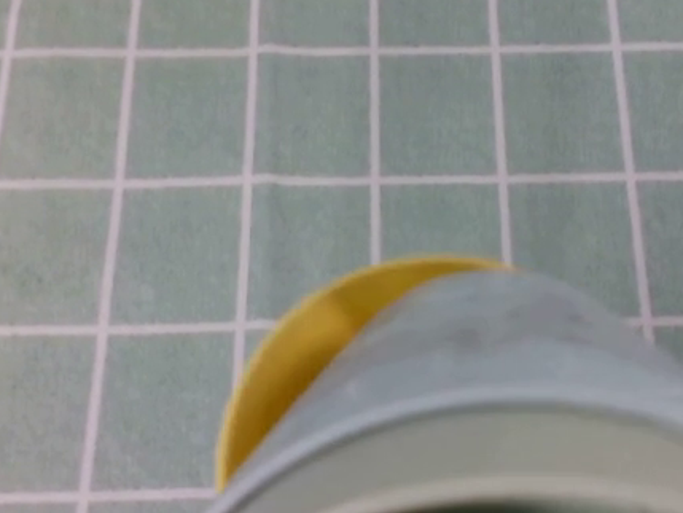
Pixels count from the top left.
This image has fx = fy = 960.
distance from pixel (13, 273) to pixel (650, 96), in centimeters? 21.6 centimeters
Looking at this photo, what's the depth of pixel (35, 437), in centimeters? 28.4 centimeters
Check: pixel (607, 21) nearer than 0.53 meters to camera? yep
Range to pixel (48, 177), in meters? 0.322 meters
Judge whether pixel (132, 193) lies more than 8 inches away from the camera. yep
